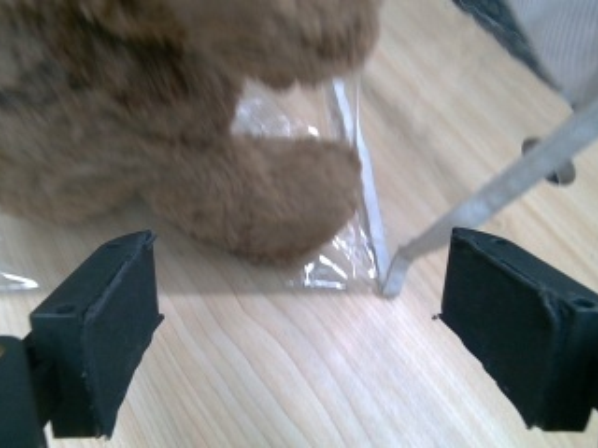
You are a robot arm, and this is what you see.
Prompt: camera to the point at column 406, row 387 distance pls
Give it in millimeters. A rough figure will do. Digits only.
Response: 222

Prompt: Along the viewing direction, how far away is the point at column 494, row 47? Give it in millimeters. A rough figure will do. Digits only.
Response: 414

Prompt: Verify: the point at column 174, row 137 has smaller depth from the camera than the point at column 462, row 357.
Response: yes

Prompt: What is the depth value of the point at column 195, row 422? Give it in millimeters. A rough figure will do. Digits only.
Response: 184

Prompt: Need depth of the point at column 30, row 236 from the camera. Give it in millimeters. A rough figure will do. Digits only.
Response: 201

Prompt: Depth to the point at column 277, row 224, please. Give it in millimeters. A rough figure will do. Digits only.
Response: 198

